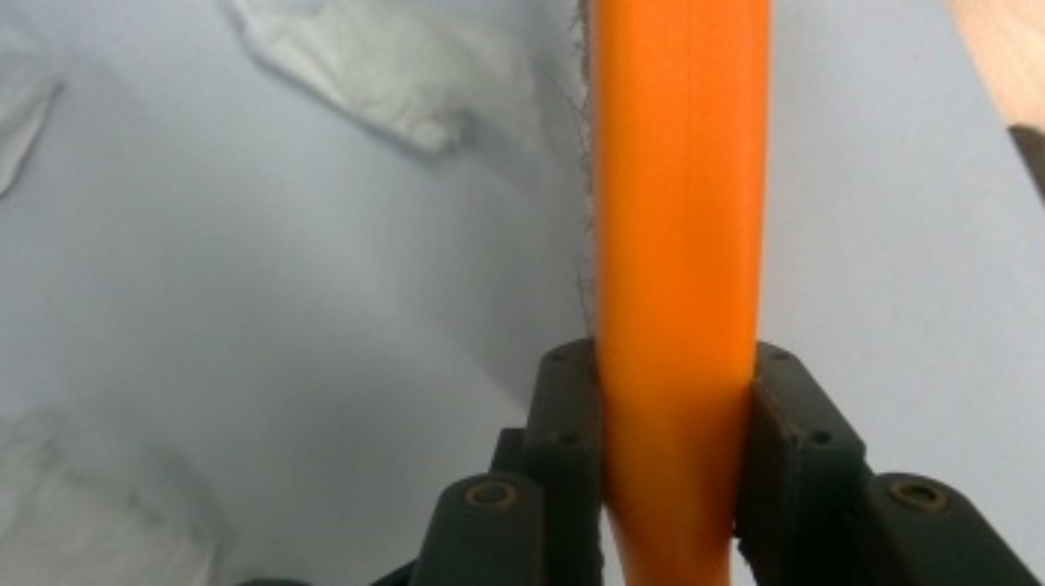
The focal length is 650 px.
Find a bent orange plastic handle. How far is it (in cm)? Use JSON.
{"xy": [680, 58], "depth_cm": 7.8}
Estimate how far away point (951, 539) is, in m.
0.064
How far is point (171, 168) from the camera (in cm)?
13.9
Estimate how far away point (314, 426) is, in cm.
15.0
